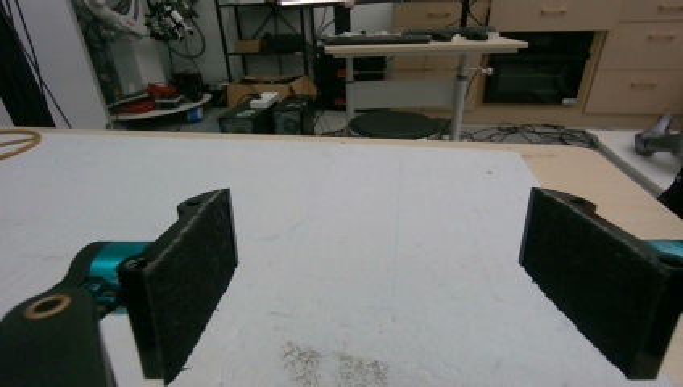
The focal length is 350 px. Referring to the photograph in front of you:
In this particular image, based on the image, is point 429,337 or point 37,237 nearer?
point 429,337

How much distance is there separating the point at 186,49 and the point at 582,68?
3.122 m

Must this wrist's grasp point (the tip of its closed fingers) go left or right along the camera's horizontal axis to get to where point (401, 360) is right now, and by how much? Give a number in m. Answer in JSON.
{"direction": "right", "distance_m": 0.021}

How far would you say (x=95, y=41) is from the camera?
7.411 ft

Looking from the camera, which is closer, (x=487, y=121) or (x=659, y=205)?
(x=659, y=205)

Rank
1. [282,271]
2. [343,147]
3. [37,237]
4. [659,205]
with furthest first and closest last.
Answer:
[343,147] > [659,205] > [37,237] > [282,271]

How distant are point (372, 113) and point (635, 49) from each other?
1841 mm

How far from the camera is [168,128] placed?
8.367 ft

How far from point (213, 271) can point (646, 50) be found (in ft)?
9.174

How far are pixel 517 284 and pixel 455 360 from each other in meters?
0.075

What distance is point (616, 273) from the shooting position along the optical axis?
0.226 ft

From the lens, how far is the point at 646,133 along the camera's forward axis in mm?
1809

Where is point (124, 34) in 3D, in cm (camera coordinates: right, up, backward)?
(-145.4, 107.6, -233.8)

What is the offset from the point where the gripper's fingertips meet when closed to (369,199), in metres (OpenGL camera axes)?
(0.017, 0.004, -0.204)

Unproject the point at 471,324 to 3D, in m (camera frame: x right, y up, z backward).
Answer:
(0.071, -0.071, -0.189)

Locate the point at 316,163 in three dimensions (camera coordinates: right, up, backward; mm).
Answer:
(-26, 34, -389)

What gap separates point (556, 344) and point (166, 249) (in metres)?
0.192

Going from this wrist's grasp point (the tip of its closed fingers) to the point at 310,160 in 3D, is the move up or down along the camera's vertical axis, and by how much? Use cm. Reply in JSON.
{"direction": "up", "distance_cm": 4.7}

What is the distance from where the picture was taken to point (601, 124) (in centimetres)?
225.6

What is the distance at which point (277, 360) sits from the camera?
17.2cm

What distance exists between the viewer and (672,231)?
27.3 cm

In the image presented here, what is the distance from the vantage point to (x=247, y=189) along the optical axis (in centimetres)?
33.6

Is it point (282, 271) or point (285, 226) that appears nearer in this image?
point (282, 271)

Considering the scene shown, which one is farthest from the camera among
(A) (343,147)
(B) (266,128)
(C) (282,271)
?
(B) (266,128)

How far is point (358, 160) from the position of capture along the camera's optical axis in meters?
0.395

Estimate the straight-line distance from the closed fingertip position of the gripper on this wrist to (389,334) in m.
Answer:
0.099

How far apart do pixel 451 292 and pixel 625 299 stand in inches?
5.87
